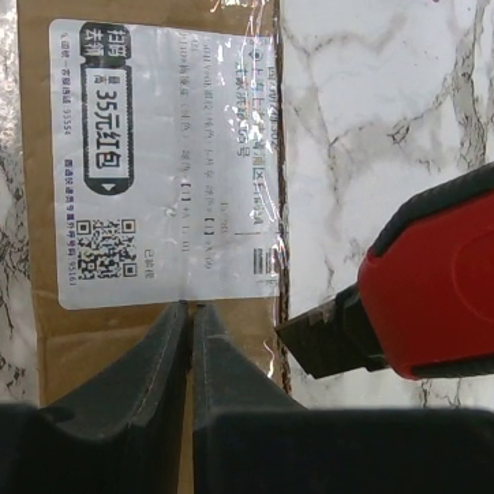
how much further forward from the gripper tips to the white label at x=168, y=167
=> 1.2 in
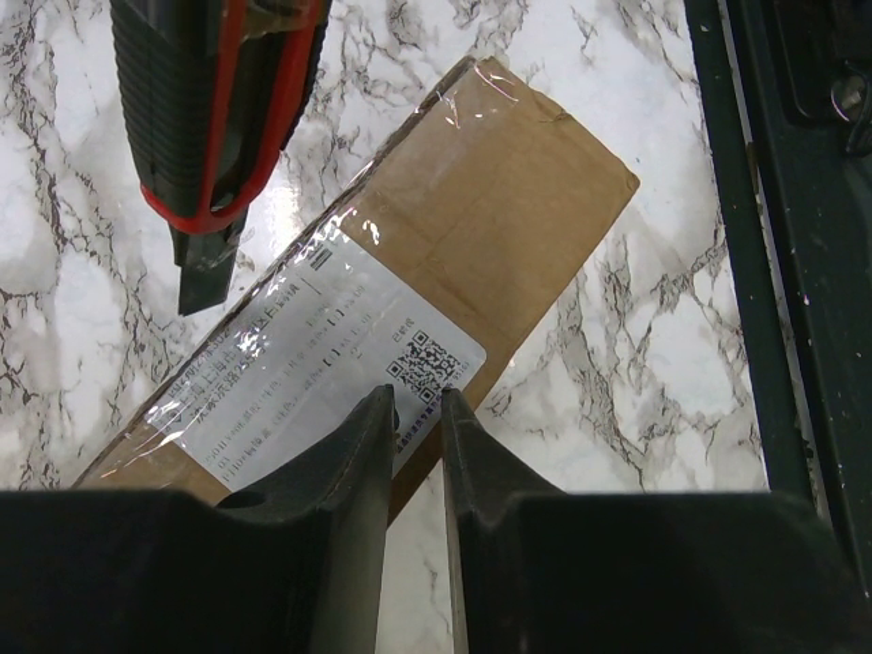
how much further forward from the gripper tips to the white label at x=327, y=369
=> 0.3 in
